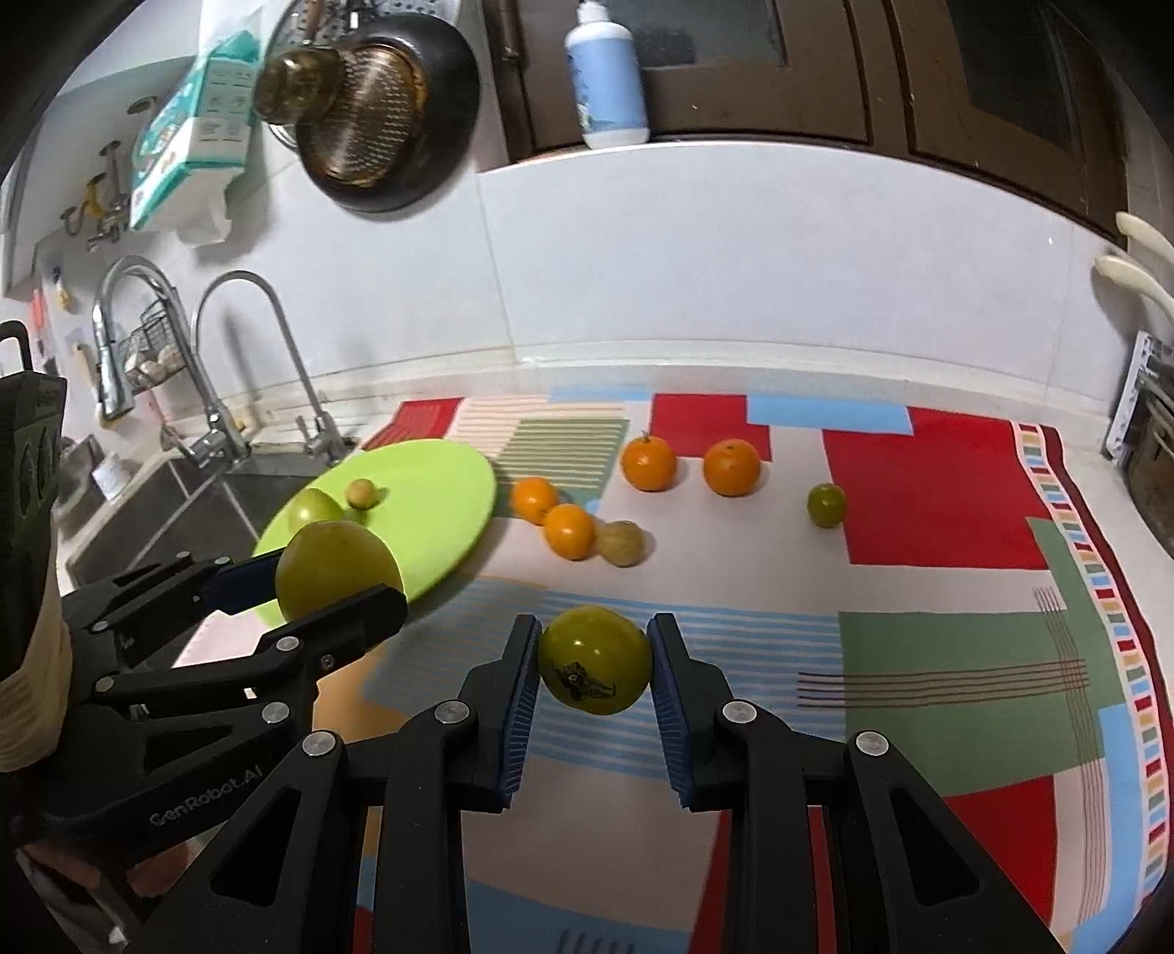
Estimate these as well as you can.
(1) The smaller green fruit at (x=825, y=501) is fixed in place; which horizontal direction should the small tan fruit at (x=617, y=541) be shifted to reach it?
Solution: right
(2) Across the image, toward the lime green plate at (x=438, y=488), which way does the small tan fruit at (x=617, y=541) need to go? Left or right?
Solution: left
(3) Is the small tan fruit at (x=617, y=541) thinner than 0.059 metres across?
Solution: yes
